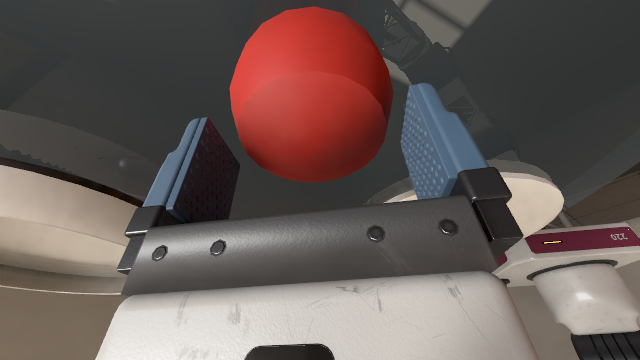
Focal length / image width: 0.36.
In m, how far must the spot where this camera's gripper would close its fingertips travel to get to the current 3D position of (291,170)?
0.02

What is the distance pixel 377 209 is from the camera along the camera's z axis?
0.07m

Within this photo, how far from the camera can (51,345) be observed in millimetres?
1065

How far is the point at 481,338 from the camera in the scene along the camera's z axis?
1.83 inches

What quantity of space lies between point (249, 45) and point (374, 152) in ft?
0.27

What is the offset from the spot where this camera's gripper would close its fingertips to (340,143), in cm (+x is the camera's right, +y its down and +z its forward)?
(1.4, 0.8, -1.1)

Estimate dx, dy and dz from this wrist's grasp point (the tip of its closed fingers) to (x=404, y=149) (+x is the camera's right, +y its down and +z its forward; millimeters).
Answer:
(50, 9, 1)

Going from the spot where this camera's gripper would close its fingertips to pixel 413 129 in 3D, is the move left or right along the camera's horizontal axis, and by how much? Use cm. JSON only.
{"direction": "right", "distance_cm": 4.6}

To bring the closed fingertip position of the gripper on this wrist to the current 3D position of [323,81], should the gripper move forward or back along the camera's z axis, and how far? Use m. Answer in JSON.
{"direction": "back", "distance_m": 0.029}

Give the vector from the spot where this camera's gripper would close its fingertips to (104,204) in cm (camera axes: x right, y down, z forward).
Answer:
(-19.9, 4.9, 10.2)

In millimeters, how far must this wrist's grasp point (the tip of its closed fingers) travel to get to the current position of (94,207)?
231

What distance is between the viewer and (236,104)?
0.12 m

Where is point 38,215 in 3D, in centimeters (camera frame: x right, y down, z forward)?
(-23.5, 3.0, 20.3)

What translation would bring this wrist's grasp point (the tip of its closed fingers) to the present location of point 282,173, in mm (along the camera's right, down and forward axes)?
(-18, 22, 15)

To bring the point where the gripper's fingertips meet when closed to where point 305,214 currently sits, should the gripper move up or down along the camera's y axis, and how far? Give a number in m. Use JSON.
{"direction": "down", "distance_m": 0.035}

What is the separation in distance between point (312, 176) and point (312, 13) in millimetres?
80

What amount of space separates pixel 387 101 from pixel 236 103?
7.4cm

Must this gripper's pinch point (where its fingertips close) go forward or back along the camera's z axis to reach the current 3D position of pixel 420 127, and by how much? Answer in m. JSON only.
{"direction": "back", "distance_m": 0.030}

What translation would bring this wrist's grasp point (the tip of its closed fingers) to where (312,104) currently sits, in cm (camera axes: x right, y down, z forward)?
(0.1, -0.6, -2.5)

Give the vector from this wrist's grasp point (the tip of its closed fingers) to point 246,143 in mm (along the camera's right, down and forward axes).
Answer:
(-34, 7, -2)
